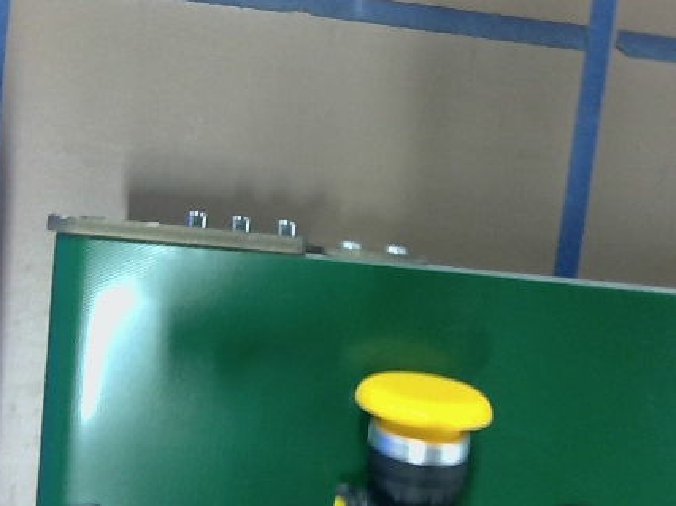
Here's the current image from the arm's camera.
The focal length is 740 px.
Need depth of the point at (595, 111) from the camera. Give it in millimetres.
311 millimetres
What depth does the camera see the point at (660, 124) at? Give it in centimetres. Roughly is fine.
31 centimetres
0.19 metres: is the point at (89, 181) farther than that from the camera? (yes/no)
Yes
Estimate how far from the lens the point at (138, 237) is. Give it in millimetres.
225 millimetres
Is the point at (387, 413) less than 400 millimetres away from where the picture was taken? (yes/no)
Yes
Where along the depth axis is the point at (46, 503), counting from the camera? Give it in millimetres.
229 millimetres
